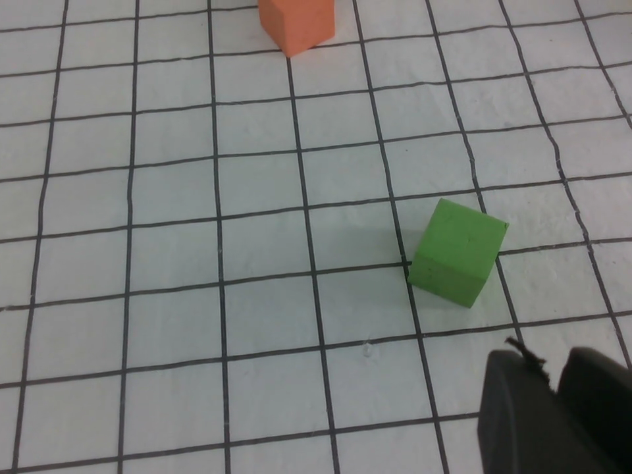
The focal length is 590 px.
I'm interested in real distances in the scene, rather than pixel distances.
(1) I want to know how far the spot at pixel [293, 222] is from the spot at pixel [529, 97]. No need to be exact. Use a full sentence.
Solution: As the crow flies, the spot at pixel [293, 222] to the spot at pixel [529, 97] is 7 inches.
(2) Quick one: depth of the spot at pixel [282, 74]? No need to be exact. Tell me briefly.
Solution: The spot at pixel [282, 74] sits 15 inches from the camera.
(3) Checking: how far is the spot at pixel [186, 303] from my camera right now? No need to be exact. Use a full sentence.
Solution: The distance between the lens and the spot at pixel [186, 303] is 12 inches.
(4) Looking at this photo, is the spot at pixel [496, 373] or the spot at pixel [17, 172] farther from where the picture was taken? Use a full sentence.
Solution: Of the spot at pixel [496, 373] and the spot at pixel [17, 172], the more distant from the viewpoint is the spot at pixel [17, 172].
